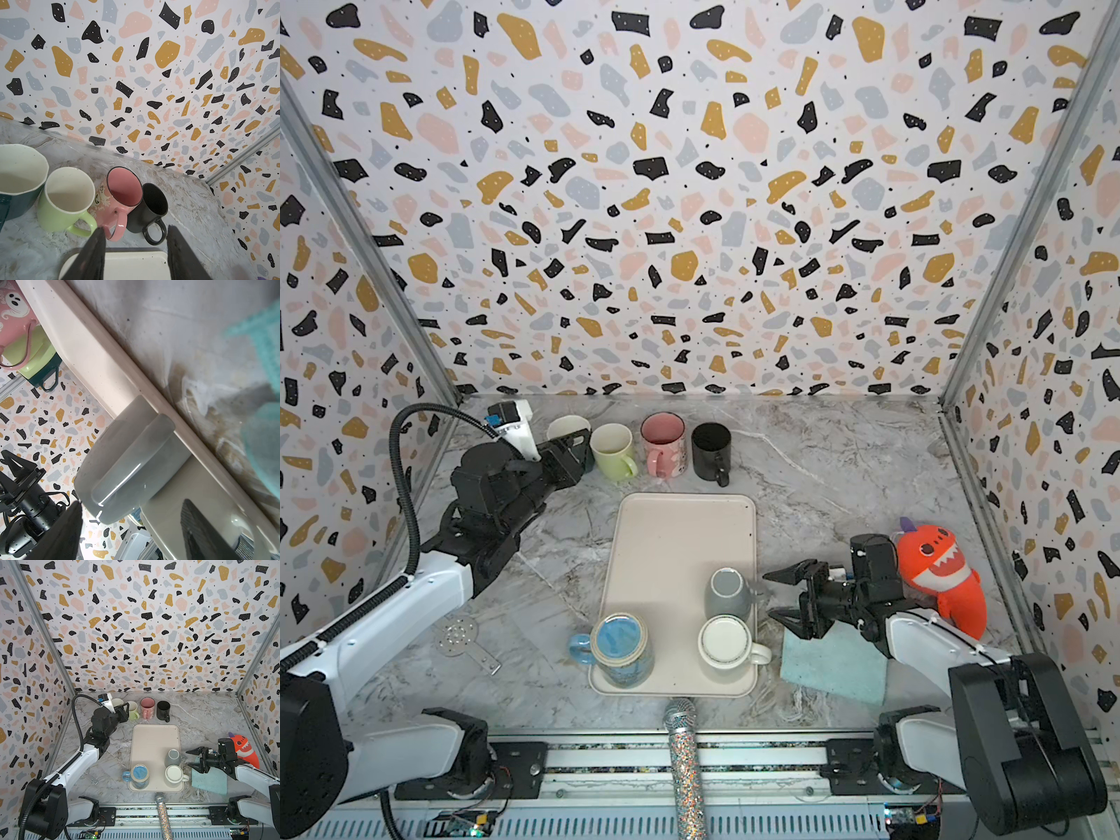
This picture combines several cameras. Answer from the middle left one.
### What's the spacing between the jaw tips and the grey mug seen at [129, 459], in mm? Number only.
28

